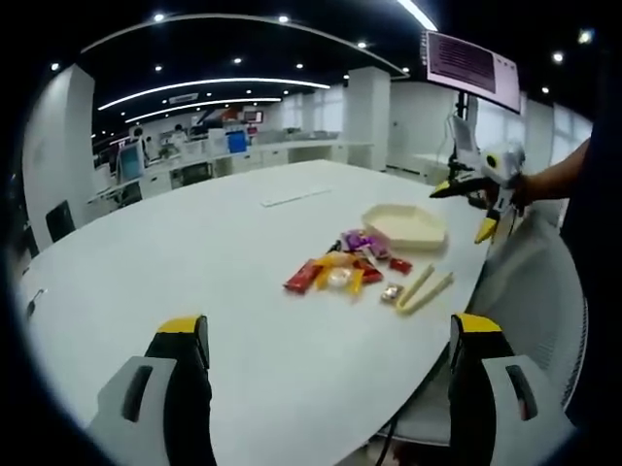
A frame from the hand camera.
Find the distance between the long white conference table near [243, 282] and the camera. About 31.9 cm.
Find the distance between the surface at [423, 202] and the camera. About 69.2 cm.
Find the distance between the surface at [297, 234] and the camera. About 46.7 cm.
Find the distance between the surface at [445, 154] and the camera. About 383.2 cm.
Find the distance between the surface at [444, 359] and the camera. About 19.6 cm.
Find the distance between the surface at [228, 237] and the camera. About 44.7 cm.
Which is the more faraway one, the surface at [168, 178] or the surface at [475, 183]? The surface at [168, 178].
